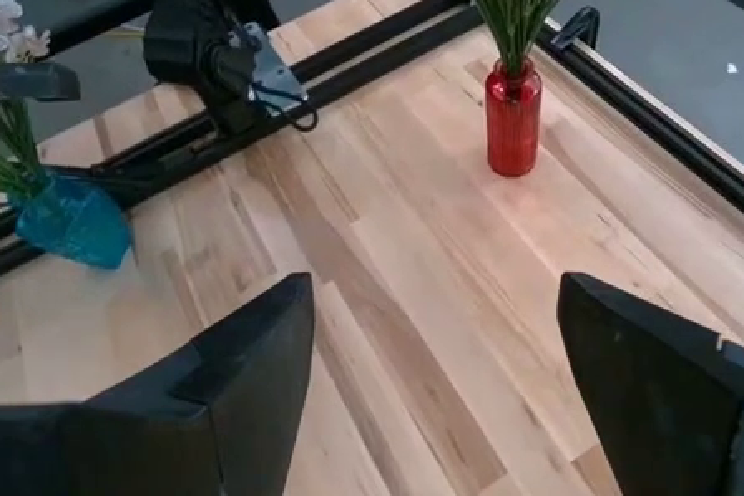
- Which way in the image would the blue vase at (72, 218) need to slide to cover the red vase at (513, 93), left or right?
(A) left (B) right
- (B)
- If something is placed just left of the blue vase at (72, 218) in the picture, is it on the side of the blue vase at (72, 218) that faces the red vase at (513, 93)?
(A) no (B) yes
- (A)
